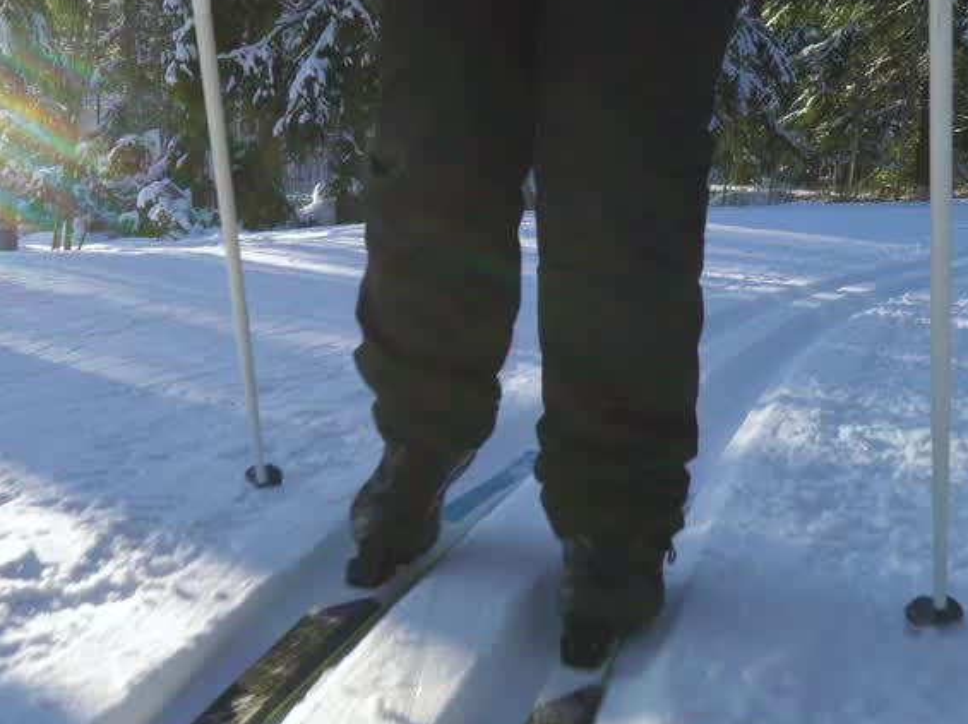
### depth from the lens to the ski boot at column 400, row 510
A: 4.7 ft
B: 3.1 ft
A

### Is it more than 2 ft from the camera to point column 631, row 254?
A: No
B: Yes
B

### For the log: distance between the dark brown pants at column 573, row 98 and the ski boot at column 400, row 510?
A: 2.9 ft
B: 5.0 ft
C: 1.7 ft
C

